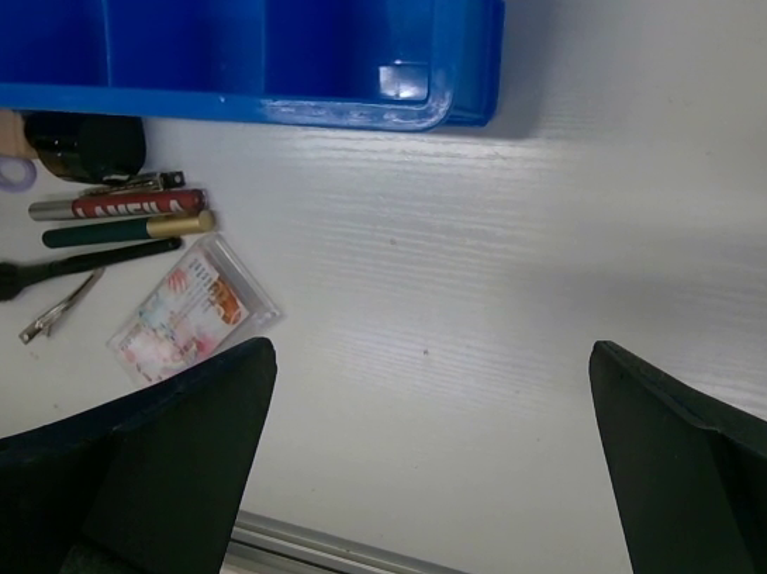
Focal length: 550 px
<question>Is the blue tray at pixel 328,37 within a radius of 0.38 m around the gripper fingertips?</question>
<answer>Yep</answer>
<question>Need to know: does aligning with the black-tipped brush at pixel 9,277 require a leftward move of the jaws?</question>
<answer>Yep</answer>
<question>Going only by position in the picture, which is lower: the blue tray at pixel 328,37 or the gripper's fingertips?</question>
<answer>The gripper's fingertips</answer>
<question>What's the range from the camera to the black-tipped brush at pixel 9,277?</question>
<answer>About 0.381 m</answer>
